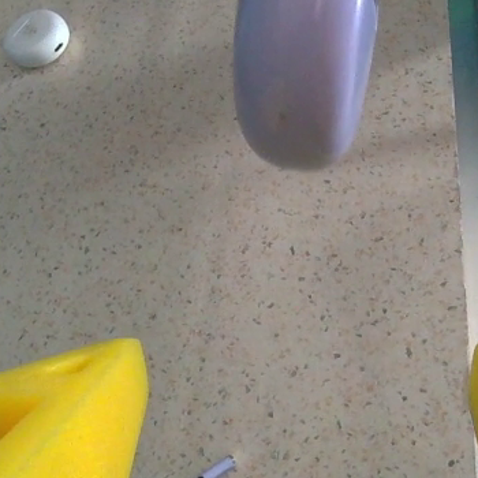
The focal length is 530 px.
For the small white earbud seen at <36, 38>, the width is 4.9 cm.
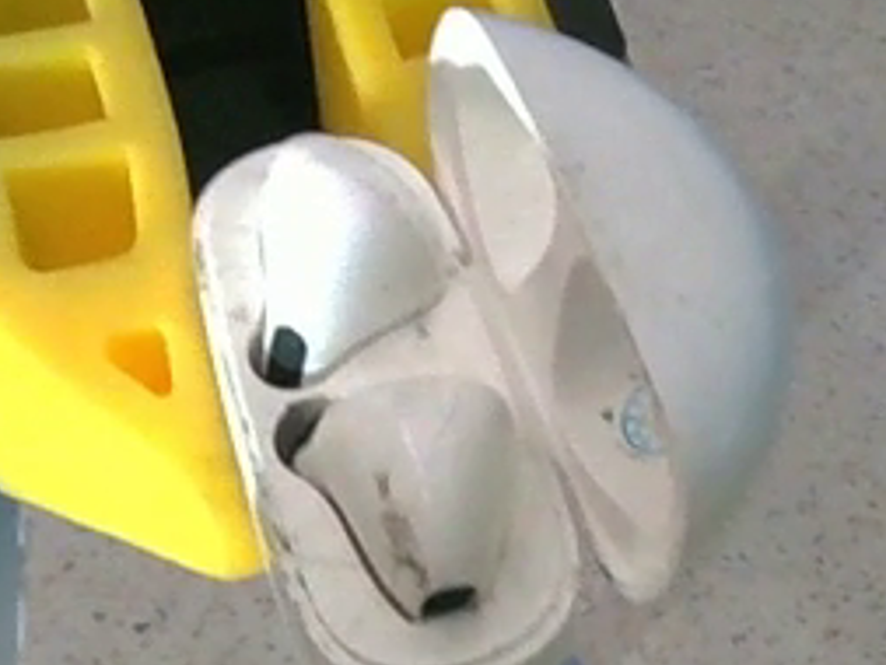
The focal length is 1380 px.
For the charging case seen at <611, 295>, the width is 4.0 cm.
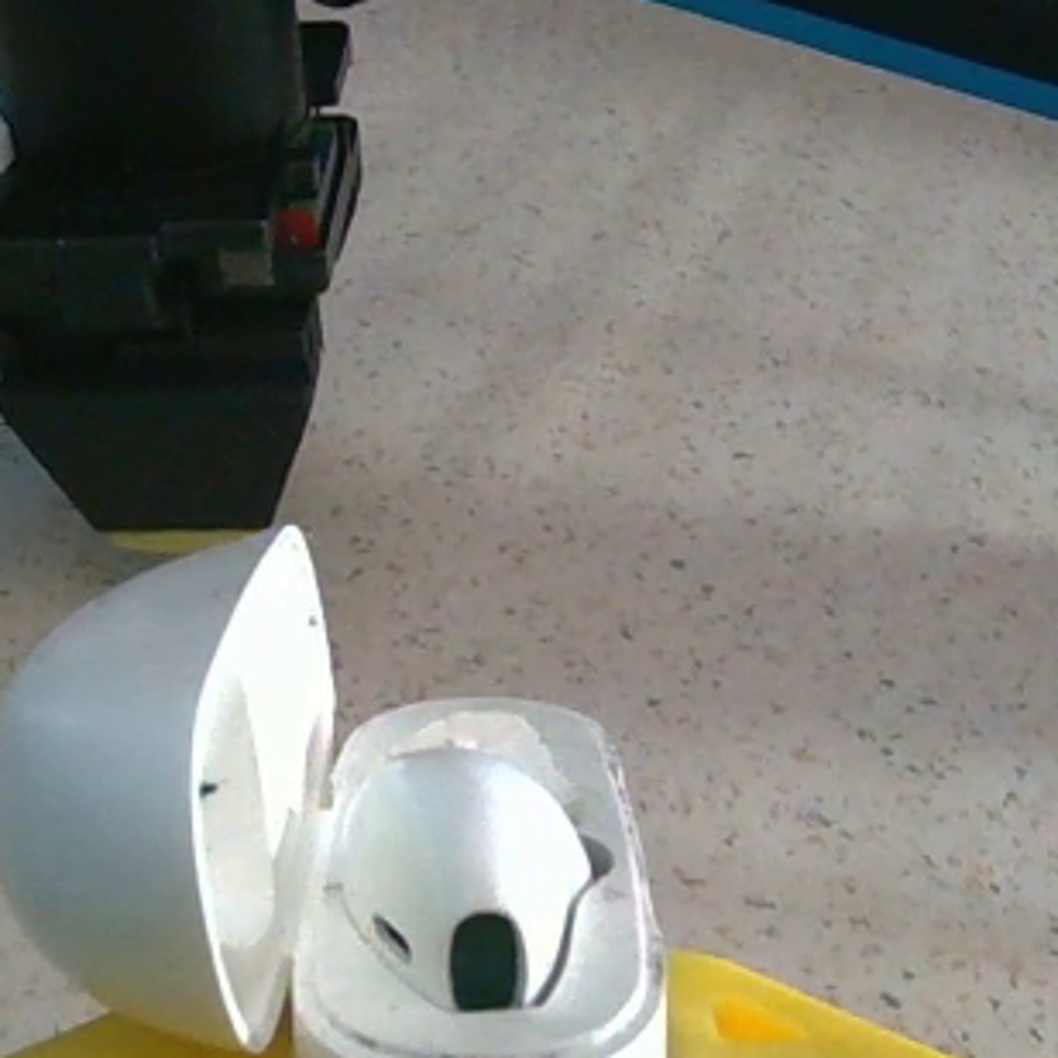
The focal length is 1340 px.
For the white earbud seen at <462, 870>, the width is 1.5 cm.
